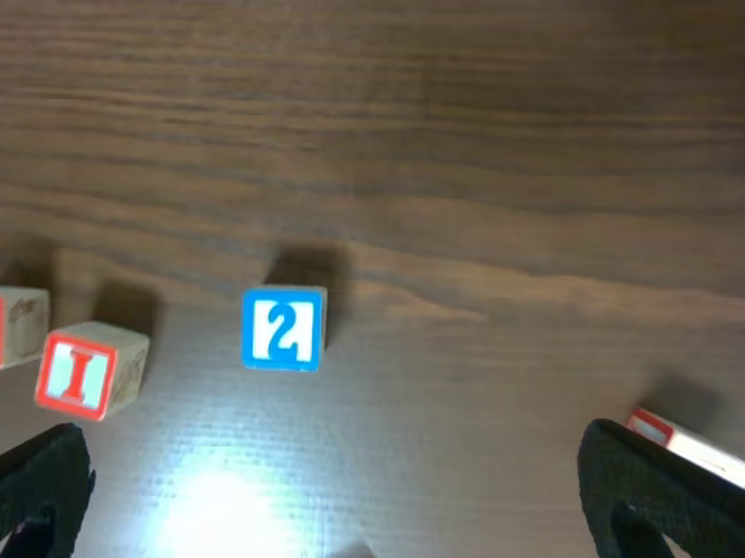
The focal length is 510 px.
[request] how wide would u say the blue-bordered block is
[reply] Approx. 31 mm
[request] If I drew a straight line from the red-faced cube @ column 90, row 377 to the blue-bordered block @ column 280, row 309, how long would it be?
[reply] Approx. 80 mm
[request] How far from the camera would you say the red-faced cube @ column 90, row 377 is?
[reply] Approx. 197 mm
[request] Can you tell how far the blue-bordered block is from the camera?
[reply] Approx. 189 mm
